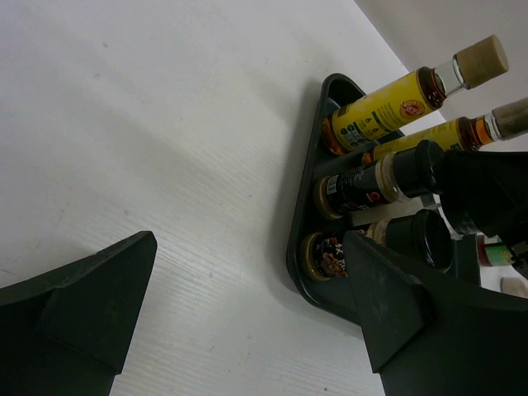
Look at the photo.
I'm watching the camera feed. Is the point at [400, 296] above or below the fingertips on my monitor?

below

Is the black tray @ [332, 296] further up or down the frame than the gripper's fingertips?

down

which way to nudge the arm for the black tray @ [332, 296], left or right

right

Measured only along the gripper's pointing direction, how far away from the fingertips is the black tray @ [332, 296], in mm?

32 millimetres

